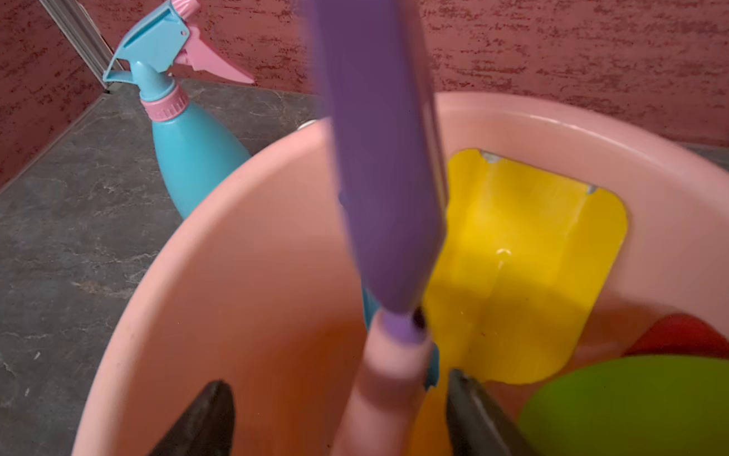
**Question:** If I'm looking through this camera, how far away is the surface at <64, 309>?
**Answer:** It's roughly 35.2 centimeters from the lens.

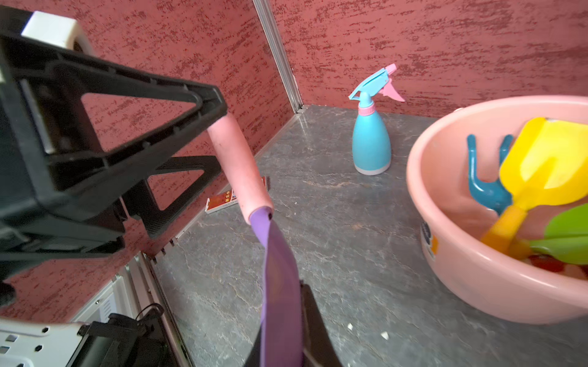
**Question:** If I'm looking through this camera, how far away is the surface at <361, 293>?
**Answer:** It's roughly 33.7 centimeters from the lens.

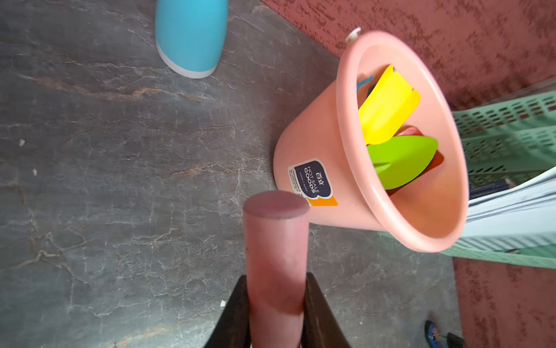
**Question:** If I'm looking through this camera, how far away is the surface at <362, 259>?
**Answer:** It's roughly 38.0 centimeters from the lens.

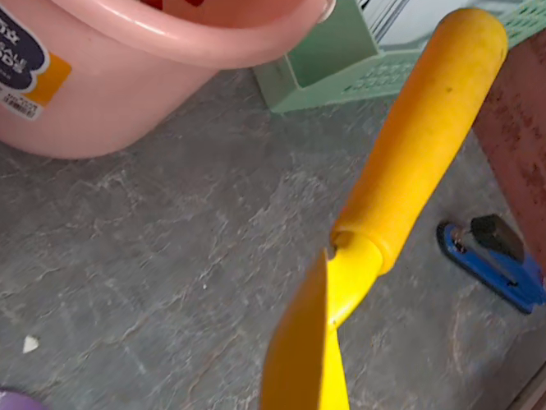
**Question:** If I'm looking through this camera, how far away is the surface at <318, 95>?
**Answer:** It's roughly 52.0 centimeters from the lens.

